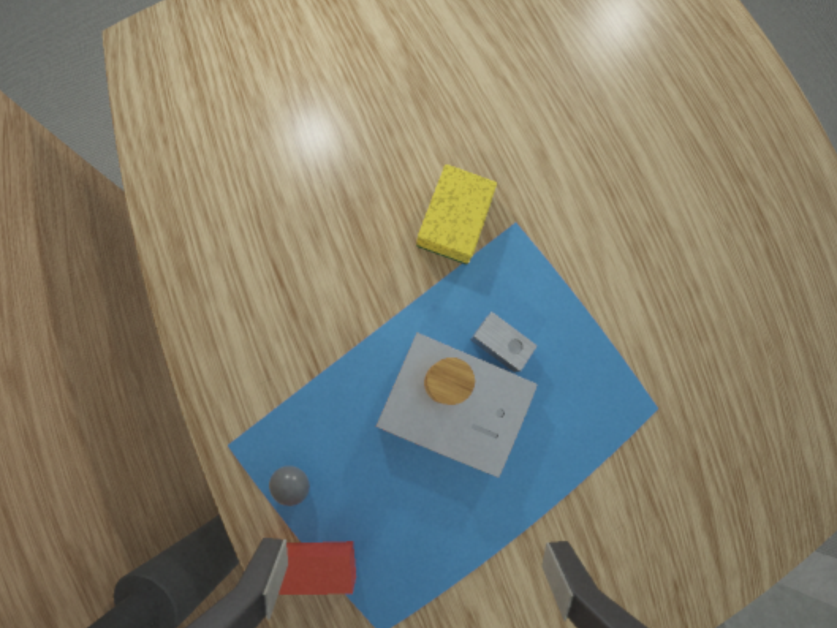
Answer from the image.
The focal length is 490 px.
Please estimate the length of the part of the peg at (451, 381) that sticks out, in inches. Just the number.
2.0

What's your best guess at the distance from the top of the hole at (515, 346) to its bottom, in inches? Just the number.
0.3

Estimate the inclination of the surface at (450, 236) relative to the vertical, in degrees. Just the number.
90

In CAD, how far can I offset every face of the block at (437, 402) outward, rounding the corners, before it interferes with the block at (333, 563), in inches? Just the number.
5.1

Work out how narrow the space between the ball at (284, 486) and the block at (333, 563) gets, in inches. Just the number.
1.9

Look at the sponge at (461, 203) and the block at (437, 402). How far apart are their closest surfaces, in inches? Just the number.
3.7

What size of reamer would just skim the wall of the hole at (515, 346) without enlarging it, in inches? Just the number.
0.6

